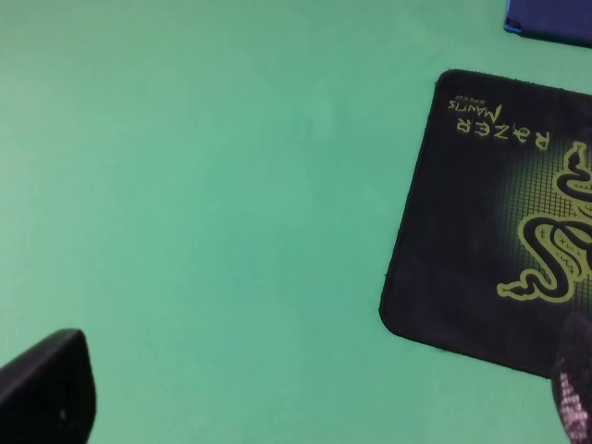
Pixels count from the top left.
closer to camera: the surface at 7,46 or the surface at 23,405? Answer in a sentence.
Depth-wise, of the surface at 7,46 and the surface at 23,405, the nearer is the surface at 23,405.
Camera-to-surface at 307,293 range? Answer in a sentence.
The distance from the camera to the surface at 307,293 is 379mm.
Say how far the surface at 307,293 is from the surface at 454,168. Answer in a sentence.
The Euclidean distance from the surface at 307,293 to the surface at 454,168 measures 152mm.
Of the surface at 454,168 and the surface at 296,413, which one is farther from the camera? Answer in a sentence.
Checking the surface at 296,413 against the surface at 454,168, the farther from the camera turns out to be the surface at 454,168.
